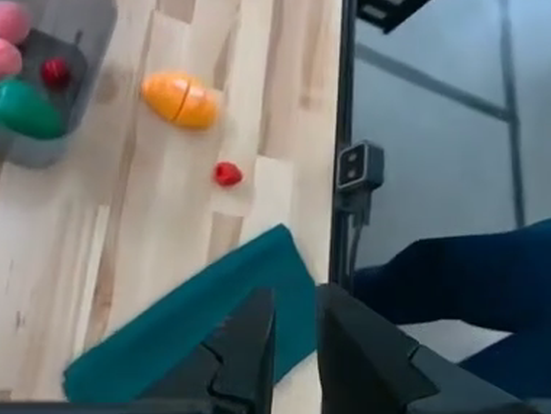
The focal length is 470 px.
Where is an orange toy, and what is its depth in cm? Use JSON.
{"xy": [180, 98], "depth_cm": 42.6}
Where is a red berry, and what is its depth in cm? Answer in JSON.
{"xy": [229, 176], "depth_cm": 44.4}
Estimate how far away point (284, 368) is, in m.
0.436
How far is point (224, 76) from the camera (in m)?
0.488
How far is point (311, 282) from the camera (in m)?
0.464
